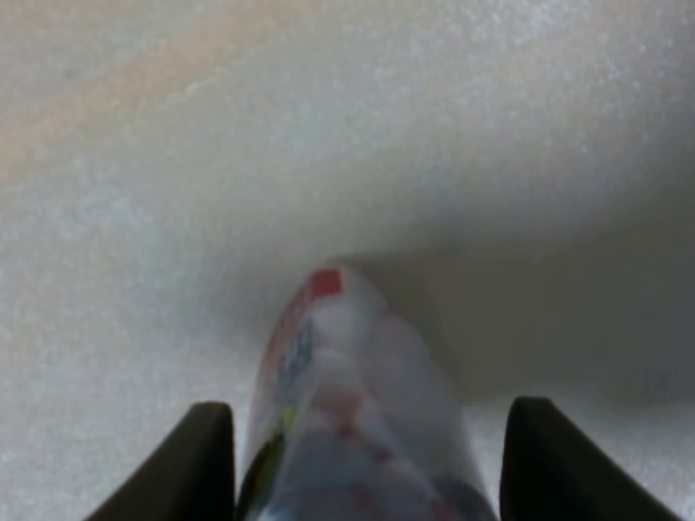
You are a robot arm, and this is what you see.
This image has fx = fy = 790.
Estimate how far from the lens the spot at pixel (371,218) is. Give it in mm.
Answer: Relative to the camera, the spot at pixel (371,218) sits at a depth of 139 millimetres.
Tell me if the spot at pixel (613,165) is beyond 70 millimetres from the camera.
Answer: Yes
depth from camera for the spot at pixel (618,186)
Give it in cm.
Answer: The camera sees the spot at pixel (618,186) at a depth of 13.7 centimetres.
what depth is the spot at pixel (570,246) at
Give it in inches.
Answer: Seen from the camera, the spot at pixel (570,246) lies at a depth of 5.5 inches.
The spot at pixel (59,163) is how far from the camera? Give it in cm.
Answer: The depth of the spot at pixel (59,163) is 13.8 centimetres.
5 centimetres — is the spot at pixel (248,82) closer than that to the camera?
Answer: No
